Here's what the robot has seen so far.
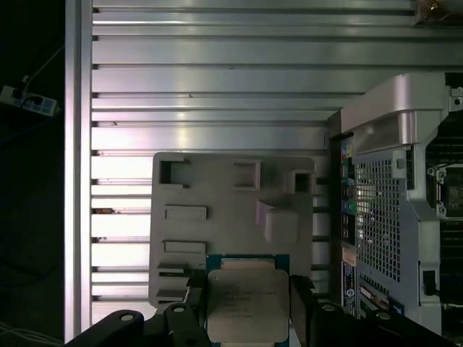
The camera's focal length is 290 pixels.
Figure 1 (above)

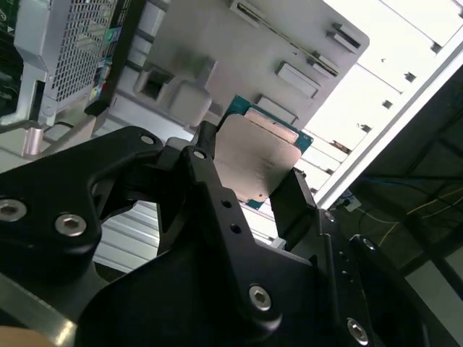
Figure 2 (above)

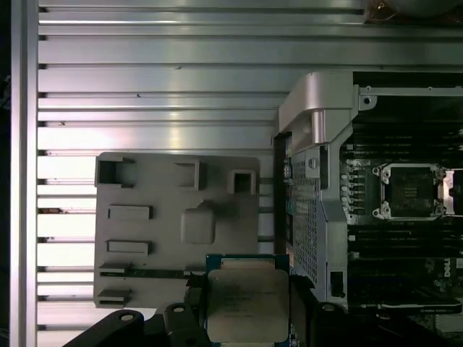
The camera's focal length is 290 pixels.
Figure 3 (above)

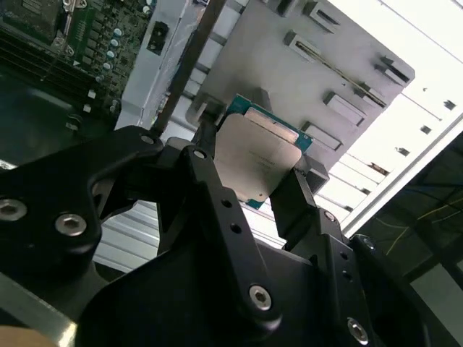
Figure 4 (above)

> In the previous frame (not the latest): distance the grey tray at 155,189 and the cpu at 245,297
Just about 26.1 cm.
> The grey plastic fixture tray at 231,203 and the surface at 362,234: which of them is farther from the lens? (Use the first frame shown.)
The grey plastic fixture tray at 231,203 lies farther out.
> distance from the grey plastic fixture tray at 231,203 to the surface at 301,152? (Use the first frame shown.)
11.8 cm
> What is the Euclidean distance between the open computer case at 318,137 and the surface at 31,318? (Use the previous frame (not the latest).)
Estimated: 43.7 cm.
